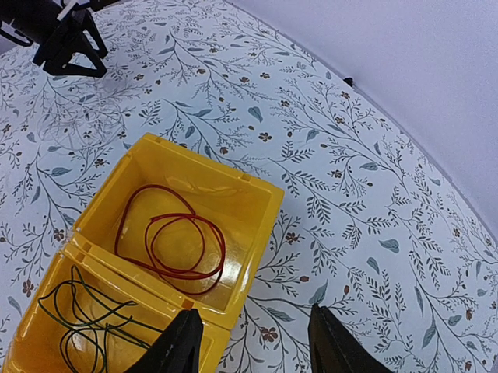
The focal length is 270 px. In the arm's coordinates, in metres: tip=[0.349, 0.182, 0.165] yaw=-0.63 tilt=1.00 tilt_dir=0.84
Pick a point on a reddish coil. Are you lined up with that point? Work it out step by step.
Reddish coil: at (191, 275)
Spot straight below the gripper: (235, 324)
Gap right in the picture: about -0.037 m
Gap up in the picture: about 0.049 m
Picture right, in the arm's axes = (cos(yaw), sin(yaw)) = (cos(-0.63), sin(-0.63)) = (0.808, -0.589)
Picture up, in the arm's axes = (-sin(yaw), cos(yaw)) = (0.589, 0.808)
Move = gap right * picture right + gap up * picture up = -0.037 * (0.808, -0.589) + 0.049 * (0.589, 0.808) = (-0.001, 0.061) m
Goal = tip + move = (0.349, 0.182) + (-0.001, 0.061) = (0.348, 0.243) m
Distance to move = sqrt((-0.001)^2 + 0.061^2) = 0.061 m
Lined up (within 0.02 m)? 0.061 >= 0.02, so no
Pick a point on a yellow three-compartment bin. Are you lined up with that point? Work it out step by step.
Yellow three-compartment bin: at (237, 201)
Spot straight below the gripper: (235, 324)
Gap right in the picture: about 0.004 m
Gap up in the picture: about 0.112 m
Picture right, in the arm's axes = (cos(yaw), sin(yaw)) = (cos(-0.63), sin(-0.63)) = (0.808, -0.589)
Picture up, in the arm's axes = (-sin(yaw), cos(yaw)) = (0.589, 0.808)
Move = gap right * picture right + gap up * picture up = 0.004 * (0.808, -0.589) + 0.112 * (0.589, 0.808) = (0.069, 0.088) m
Goal = tip + move = (0.349, 0.182) + (0.069, 0.088) = (0.418, 0.270) m
Distance to move = sqrt(0.069^2 + 0.088^2) = 0.112 m
Lined up (within 0.02 m)? 0.112 >= 0.02, so no
